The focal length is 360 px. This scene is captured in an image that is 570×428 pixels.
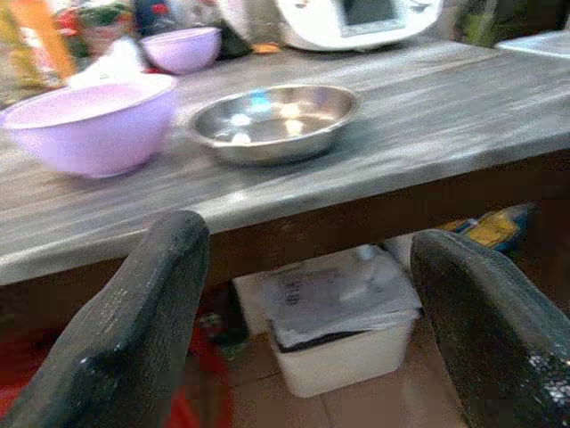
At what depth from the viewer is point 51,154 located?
0.29 meters

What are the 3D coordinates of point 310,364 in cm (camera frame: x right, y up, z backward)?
(5.3, -34.4, -81.6)

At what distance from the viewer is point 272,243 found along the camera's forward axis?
28.8 centimetres

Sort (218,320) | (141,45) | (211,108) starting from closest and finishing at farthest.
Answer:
(211,108), (141,45), (218,320)

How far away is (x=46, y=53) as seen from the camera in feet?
2.00

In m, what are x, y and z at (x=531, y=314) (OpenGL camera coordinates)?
(0.042, -0.017, -0.061)

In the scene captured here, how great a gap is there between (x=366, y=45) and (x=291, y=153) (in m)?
0.41

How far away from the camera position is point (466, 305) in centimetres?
7.5

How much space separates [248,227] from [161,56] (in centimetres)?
52.7

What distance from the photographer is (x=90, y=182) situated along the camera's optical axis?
0.32 metres

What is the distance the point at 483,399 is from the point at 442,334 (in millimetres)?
18

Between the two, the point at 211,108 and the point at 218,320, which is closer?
the point at 211,108

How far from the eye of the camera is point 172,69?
67.5 centimetres

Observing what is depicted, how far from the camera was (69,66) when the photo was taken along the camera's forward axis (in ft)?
2.09

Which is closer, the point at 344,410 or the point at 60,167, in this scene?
the point at 60,167

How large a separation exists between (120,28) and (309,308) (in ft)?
2.18

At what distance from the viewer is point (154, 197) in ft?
0.94

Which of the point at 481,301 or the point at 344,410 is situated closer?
the point at 481,301

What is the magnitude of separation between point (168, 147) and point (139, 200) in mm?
98

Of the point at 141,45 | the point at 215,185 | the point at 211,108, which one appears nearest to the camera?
the point at 215,185

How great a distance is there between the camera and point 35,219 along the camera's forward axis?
280 mm

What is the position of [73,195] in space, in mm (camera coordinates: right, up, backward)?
(-182, 14, -307)

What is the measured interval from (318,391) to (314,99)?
768 mm
